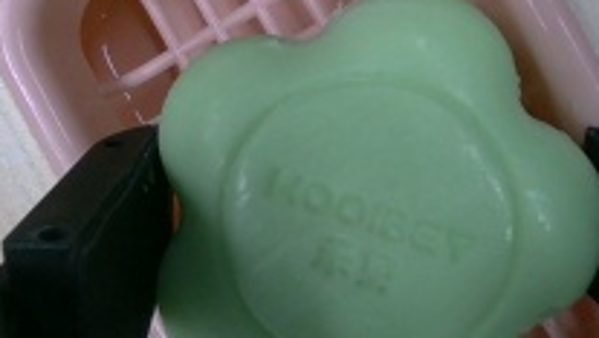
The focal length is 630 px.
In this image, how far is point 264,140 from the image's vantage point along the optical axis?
0.226ft

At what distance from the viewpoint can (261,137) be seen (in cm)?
6.9

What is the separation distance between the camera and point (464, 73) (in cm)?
6.7

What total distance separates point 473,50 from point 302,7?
5.5cm

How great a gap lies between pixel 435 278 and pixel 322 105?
22mm

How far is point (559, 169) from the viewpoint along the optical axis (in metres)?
0.068

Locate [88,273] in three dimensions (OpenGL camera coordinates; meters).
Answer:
(-0.022, -0.011, -0.066)

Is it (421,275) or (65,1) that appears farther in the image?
(65,1)

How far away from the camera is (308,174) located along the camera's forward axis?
6.8cm

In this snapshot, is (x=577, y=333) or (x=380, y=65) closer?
(x=380, y=65)

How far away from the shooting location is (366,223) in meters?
0.067

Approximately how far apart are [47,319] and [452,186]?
0.044 meters

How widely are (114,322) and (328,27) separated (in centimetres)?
4.2

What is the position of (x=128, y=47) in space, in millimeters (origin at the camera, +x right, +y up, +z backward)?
(-32, 23, -118)

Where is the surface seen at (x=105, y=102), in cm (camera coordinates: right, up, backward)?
(-3.4, 1.2, -11.2)

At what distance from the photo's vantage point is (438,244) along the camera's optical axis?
6.7 centimetres

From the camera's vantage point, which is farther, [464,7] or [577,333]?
[577,333]

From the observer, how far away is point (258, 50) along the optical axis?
0.235ft

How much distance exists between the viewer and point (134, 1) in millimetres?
118

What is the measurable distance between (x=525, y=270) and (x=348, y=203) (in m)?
0.020

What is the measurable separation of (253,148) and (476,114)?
0.024 metres
